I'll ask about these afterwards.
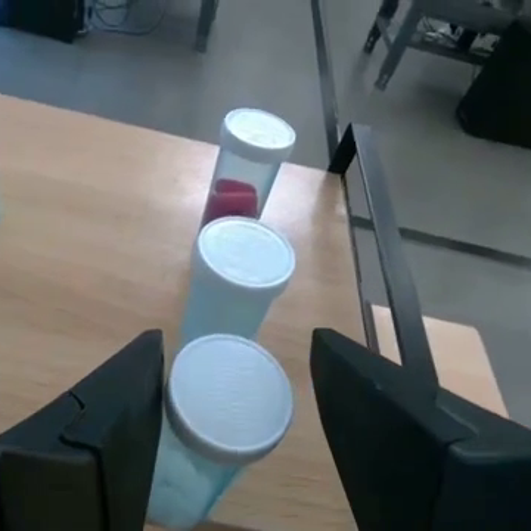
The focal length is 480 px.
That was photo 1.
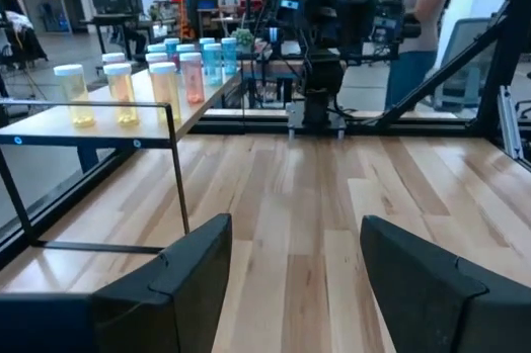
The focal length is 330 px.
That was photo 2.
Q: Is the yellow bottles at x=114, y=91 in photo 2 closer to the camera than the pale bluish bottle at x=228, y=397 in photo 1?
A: No
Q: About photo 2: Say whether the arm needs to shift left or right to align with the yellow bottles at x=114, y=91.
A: Left
